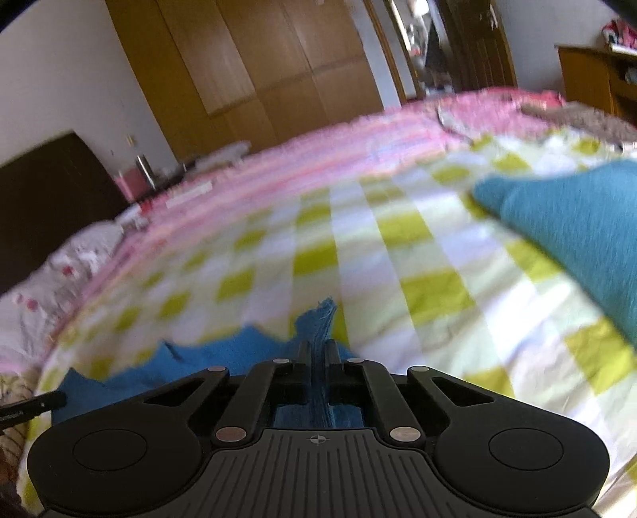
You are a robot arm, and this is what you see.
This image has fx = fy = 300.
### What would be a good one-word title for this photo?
Bedroom

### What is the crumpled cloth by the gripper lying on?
A bed with a checked sheet

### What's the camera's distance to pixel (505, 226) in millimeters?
It's about 269 millimetres away.

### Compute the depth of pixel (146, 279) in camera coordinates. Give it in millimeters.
Its depth is about 529 millimetres.

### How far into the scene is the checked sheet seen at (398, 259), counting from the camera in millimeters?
That's 299 millimetres.

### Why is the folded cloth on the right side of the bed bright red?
The cloth on the right side of the bed is actually blue, not red.

